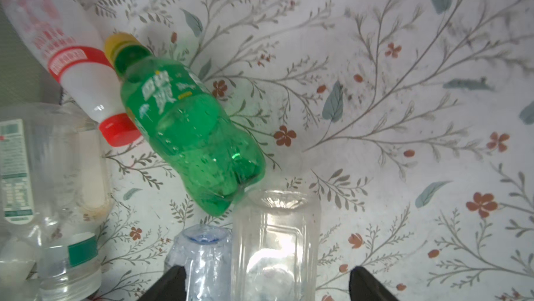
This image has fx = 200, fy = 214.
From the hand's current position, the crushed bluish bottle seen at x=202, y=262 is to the left.
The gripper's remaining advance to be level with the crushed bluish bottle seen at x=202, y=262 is four centimetres.
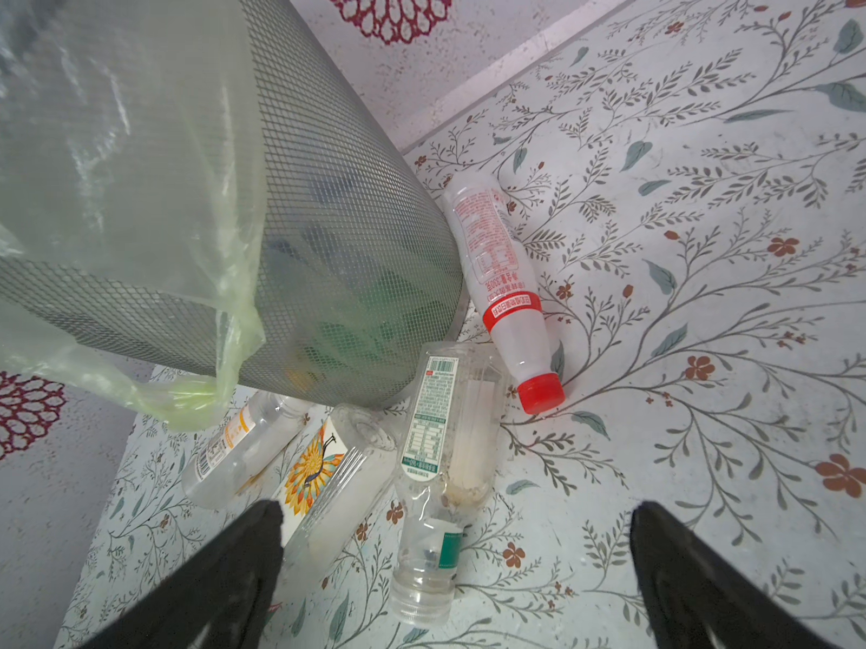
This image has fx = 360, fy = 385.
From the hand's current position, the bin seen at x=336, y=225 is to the left.
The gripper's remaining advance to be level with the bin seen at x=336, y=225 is sixteen centimetres.
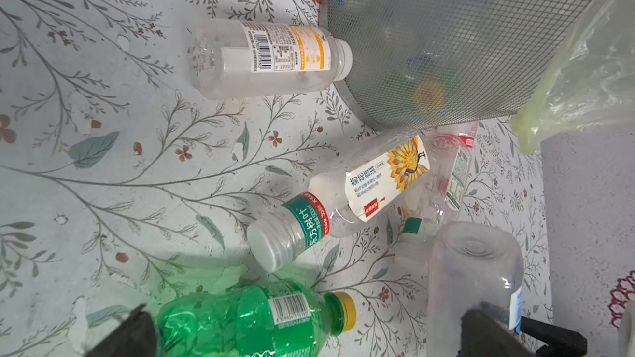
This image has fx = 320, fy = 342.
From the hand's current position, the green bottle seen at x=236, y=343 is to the left.
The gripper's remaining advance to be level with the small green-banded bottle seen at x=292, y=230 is fourteen centimetres.
